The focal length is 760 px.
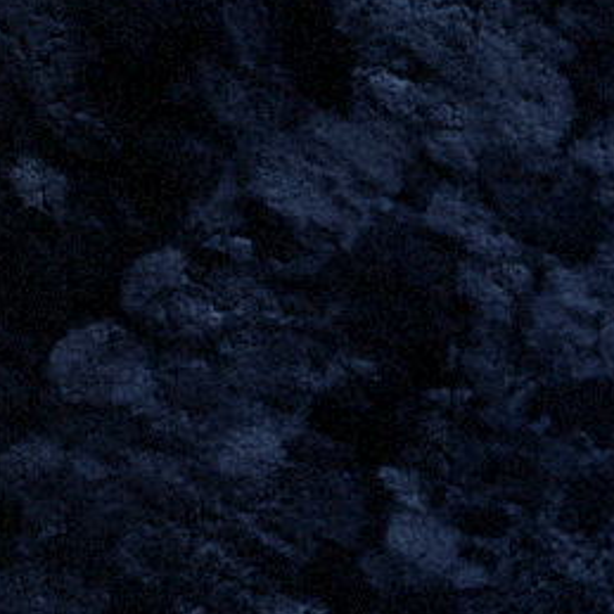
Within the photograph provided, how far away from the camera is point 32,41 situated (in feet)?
4.14

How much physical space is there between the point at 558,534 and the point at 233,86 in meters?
1.16

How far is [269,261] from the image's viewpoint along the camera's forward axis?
5.19ft

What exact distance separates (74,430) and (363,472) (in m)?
0.57

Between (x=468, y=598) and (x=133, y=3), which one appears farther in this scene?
(x=468, y=598)

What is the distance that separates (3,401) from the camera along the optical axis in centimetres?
138

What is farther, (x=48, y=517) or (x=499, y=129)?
(x=499, y=129)

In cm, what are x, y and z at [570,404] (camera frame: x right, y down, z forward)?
(61, 23, 166)

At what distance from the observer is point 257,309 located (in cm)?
156

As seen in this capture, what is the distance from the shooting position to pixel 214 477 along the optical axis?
1505 millimetres

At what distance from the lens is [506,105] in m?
1.72

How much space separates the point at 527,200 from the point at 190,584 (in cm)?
109

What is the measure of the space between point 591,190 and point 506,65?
34cm

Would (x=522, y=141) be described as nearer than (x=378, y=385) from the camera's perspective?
No

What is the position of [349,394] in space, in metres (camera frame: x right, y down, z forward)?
(0.10, 0.19, 1.57)

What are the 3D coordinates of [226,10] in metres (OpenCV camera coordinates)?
(-0.13, -0.52, 1.46)

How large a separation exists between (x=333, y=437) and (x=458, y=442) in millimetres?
280

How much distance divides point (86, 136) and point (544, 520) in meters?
1.20

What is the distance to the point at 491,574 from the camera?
1.58 meters

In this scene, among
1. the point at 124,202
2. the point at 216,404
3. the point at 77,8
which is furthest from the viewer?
the point at 216,404

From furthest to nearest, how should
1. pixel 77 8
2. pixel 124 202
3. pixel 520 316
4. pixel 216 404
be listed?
pixel 520 316 > pixel 216 404 > pixel 124 202 > pixel 77 8

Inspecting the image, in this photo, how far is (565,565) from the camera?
63.3 inches

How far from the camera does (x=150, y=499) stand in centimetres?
148
